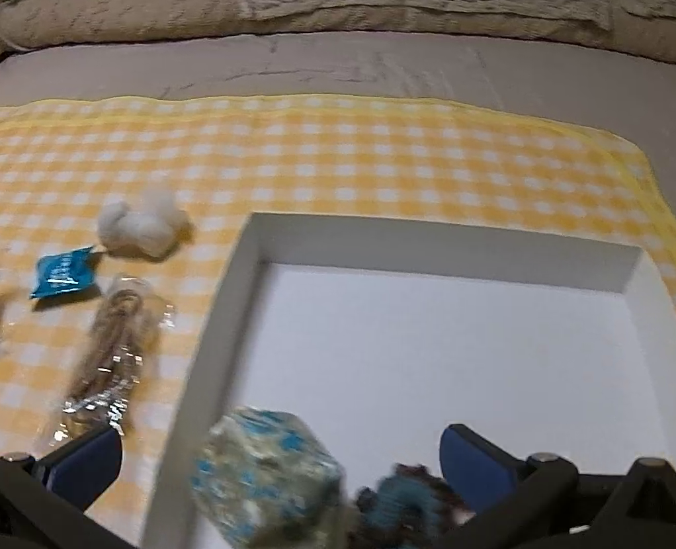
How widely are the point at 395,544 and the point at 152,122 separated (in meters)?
0.530

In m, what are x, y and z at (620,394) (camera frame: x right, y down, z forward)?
(0.199, 0.079, 0.296)

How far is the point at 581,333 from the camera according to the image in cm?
33.2

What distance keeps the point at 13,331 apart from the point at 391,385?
0.959 feet

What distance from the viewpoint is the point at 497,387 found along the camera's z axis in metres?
0.302

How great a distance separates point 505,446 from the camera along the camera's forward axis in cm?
27.3

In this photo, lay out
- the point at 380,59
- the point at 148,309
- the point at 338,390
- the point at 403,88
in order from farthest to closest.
the point at 380,59
the point at 403,88
the point at 148,309
the point at 338,390

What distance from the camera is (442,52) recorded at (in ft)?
2.312

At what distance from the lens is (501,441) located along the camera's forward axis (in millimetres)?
275

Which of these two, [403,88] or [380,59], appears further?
[380,59]

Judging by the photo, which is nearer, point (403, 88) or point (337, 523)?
point (337, 523)

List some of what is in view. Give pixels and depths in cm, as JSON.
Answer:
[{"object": "white box", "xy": [440, 245], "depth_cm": 35.4}, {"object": "blue-speckled sponge block", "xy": [268, 483], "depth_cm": 18.1}, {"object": "yellow checked cloth", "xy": [340, 159], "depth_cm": 48.5}, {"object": "small blue packet", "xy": [64, 274], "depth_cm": 35.5}]

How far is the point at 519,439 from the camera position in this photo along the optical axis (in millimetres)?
276

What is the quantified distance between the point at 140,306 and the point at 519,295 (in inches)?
10.97

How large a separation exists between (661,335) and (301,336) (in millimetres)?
260

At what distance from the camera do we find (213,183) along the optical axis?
0.463 m

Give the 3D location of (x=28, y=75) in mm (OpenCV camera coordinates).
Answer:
(-521, -358, 680)

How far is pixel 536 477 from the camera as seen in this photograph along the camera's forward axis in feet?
0.261
